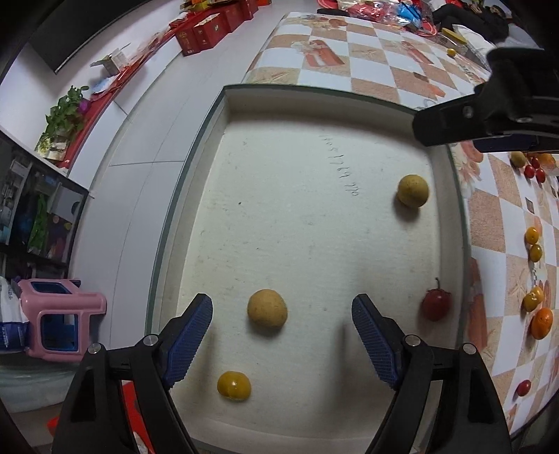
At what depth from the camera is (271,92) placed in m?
0.161

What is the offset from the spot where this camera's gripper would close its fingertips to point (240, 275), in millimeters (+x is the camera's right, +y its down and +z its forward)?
(-28, -9, 17)

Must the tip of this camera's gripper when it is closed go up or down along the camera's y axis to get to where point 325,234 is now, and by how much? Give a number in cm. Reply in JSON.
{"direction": "up", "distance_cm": 3.7}

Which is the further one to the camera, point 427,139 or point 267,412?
point 267,412

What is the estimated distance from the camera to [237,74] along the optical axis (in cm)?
102.0

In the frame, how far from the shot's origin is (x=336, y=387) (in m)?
0.123

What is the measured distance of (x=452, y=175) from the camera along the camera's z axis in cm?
13.2

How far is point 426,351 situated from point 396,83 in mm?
300

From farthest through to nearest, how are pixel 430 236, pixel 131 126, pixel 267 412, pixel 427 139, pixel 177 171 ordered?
pixel 131 126 → pixel 177 171 → pixel 430 236 → pixel 267 412 → pixel 427 139

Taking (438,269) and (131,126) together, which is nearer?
(438,269)

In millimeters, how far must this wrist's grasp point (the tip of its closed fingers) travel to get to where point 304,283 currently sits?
20

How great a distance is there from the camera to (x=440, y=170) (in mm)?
149

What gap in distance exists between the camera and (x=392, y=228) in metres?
0.148

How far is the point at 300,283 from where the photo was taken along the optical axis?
0.143 m

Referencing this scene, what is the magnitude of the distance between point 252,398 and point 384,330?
0.112 m

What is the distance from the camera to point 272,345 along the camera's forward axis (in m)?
0.134

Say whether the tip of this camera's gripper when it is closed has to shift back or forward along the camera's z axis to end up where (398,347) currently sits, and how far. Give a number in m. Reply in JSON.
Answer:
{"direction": "back", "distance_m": 0.063}

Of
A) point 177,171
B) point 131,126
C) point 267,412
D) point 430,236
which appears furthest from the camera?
point 131,126

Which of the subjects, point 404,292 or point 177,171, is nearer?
point 404,292

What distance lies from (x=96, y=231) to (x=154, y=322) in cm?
118.9

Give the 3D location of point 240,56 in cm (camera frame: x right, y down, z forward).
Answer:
(-29.1, -129.1, 109.9)

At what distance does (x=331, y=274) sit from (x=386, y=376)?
85 millimetres

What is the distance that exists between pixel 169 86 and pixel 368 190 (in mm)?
1634

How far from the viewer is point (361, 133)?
171 mm

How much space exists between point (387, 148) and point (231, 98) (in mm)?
152

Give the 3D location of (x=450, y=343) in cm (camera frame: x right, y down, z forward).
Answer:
(12.1, 7.5, 10.5)

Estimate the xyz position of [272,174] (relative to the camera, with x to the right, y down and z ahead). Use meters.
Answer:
(-0.007, -0.051, 0.165)
